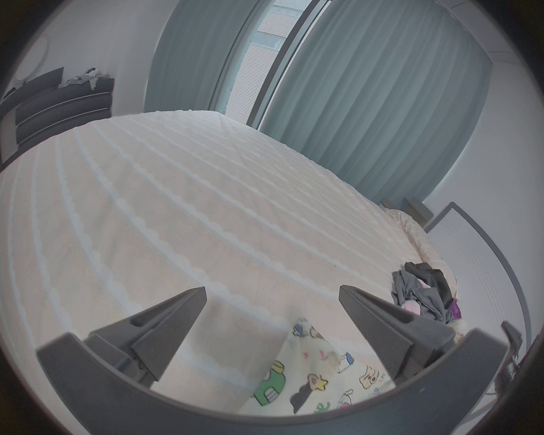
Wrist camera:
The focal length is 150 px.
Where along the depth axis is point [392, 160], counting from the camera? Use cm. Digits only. 97
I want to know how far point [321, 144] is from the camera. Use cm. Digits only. 108
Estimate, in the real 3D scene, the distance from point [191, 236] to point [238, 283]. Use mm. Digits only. 92
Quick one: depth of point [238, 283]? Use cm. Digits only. 17
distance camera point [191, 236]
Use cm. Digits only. 19
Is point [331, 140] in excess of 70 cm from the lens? Yes
